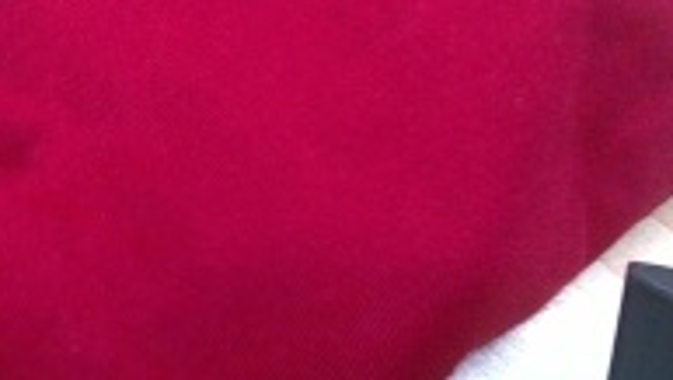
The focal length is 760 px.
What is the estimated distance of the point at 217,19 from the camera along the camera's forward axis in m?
0.127

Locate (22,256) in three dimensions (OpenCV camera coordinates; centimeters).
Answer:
(-4.6, 0.9, 10.4)

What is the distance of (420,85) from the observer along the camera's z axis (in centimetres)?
12.8

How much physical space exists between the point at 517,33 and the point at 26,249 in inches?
3.40

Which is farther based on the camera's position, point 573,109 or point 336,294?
point 573,109

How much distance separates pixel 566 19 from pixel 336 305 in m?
0.064

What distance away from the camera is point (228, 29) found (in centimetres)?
12.6

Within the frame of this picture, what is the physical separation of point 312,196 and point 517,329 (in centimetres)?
5.6

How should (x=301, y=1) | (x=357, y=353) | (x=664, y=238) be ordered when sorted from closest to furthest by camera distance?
(x=357, y=353) → (x=301, y=1) → (x=664, y=238)

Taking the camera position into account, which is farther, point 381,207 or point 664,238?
point 664,238

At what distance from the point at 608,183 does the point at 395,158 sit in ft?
0.149

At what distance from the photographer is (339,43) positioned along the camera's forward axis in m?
0.129

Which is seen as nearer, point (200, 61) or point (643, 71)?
point (200, 61)

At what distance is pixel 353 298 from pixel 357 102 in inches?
1.28

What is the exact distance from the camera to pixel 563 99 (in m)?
0.135

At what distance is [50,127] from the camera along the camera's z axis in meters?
0.114

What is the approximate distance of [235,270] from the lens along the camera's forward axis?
0.109 m

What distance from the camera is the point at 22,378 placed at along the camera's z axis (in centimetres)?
9.3

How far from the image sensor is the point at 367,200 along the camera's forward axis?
0.118m

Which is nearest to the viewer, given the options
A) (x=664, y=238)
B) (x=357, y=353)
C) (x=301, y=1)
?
(x=357, y=353)

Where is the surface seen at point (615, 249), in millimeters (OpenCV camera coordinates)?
(55, 12, 165)

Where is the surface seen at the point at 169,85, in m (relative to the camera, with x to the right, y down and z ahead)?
(-0.027, -0.017, 0.120)

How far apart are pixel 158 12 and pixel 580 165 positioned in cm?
7.6
